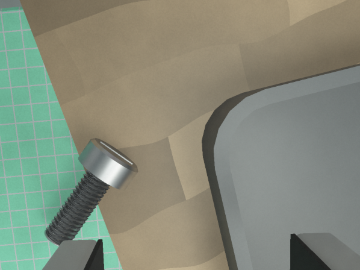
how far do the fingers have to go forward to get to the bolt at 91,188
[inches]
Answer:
2.6 inches
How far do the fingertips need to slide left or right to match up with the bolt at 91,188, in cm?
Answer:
left by 4.9 centimetres
